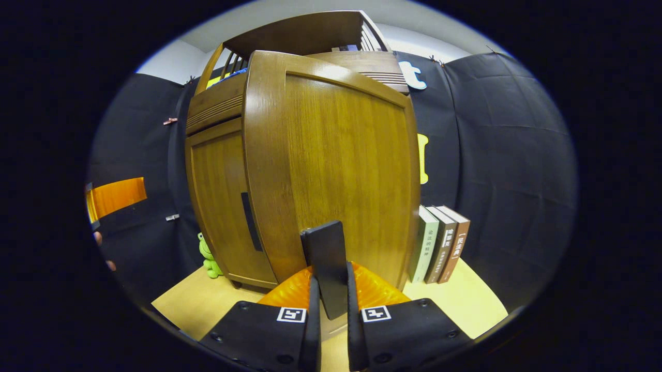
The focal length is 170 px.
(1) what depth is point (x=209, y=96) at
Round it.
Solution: about 27 cm
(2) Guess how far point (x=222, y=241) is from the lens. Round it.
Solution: about 36 cm
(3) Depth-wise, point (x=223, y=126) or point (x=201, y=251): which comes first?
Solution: point (x=223, y=126)
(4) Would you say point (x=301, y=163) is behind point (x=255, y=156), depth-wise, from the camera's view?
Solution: yes
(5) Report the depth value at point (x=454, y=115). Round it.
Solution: about 75 cm
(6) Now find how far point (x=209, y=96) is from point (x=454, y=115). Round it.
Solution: about 124 cm
